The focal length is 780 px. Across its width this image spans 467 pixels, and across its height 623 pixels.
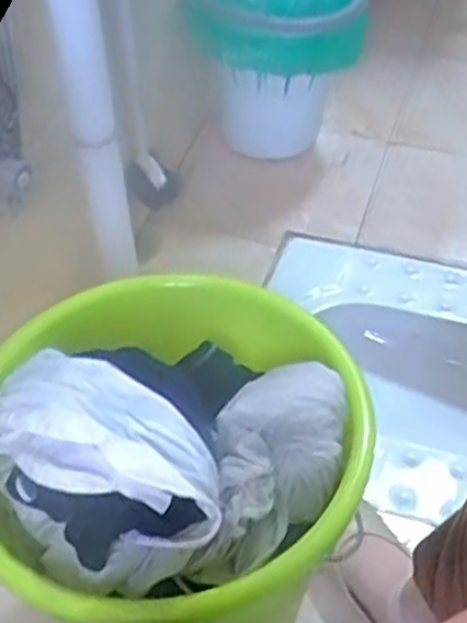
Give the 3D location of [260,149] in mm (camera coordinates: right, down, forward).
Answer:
(43, -255, 1237)

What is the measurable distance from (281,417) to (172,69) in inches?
27.40

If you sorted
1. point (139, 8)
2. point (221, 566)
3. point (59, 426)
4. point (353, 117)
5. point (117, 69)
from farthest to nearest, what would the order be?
1. point (353, 117)
2. point (139, 8)
3. point (117, 69)
4. point (221, 566)
5. point (59, 426)

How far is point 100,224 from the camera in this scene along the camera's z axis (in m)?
0.940

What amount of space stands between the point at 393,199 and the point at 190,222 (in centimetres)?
32.7

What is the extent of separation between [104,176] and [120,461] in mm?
478

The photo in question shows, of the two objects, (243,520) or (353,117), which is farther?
(353,117)

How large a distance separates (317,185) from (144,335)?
0.611m

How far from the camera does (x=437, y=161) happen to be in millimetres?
1272

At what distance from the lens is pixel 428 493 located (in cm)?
91.0

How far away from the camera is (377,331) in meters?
1.125

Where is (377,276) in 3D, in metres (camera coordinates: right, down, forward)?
(0.210, -0.050, 1.128)

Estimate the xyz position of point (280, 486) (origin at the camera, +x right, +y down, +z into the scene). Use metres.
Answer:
(0.037, 0.141, 0.622)

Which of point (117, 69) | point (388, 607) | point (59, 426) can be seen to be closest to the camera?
point (59, 426)

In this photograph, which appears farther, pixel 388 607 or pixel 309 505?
pixel 388 607

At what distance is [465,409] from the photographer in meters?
1.119

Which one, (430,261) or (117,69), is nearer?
(117,69)

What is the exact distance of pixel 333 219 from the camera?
121.3 centimetres

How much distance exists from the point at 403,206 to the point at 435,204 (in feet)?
0.169

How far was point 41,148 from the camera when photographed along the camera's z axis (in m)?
0.895

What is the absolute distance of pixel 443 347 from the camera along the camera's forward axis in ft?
3.624

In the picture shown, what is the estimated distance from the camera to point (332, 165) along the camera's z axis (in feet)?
4.200

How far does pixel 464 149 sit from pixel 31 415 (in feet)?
3.122
